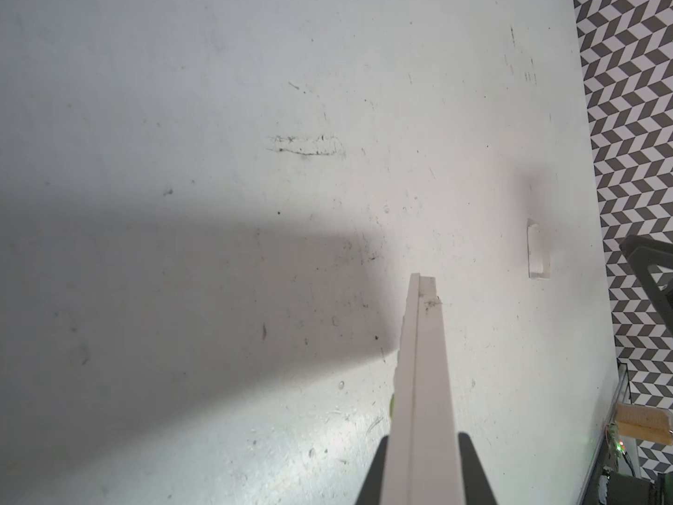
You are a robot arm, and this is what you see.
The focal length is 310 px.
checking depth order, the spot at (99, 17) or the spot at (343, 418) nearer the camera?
spot at (99, 17)
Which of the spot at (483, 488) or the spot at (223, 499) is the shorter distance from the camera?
spot at (483, 488)
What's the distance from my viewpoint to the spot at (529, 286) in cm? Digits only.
29.5
